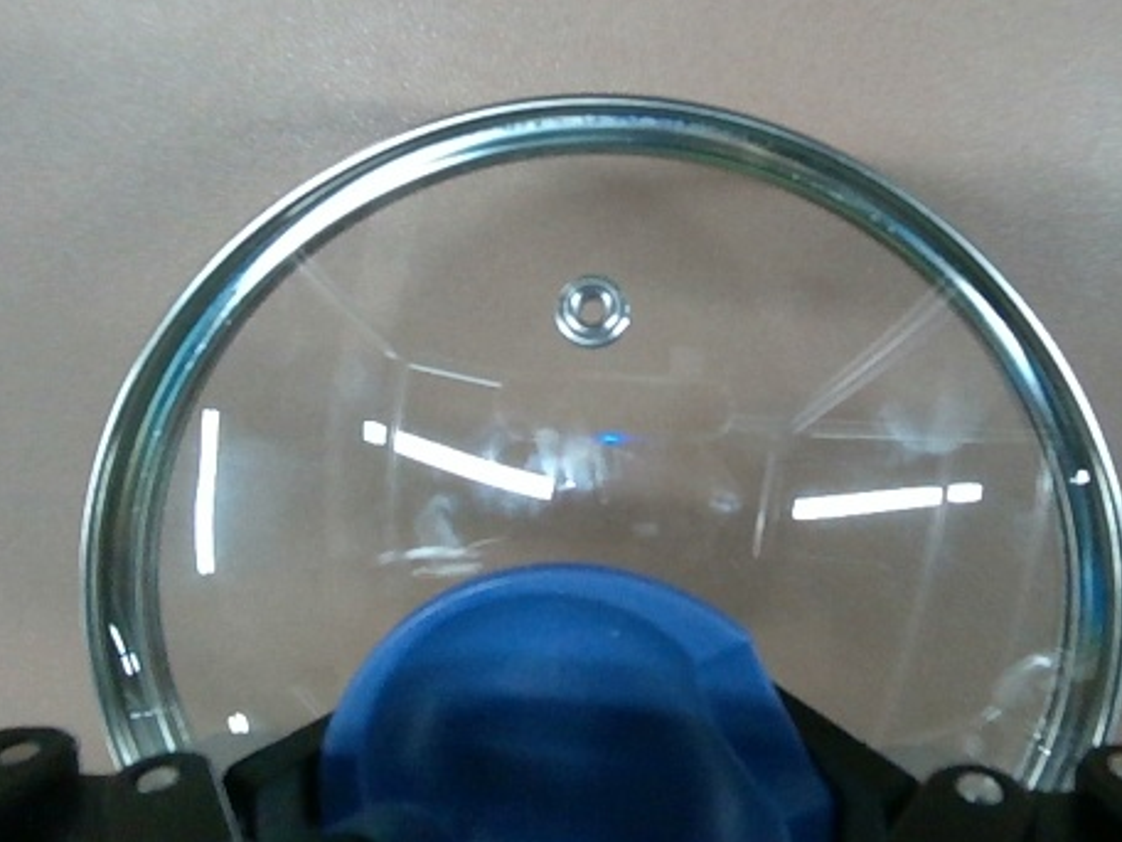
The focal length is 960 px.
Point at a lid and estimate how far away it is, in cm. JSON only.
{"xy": [631, 333], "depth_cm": 20.4}
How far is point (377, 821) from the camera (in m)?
0.093
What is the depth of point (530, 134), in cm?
16.0
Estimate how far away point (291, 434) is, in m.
0.198
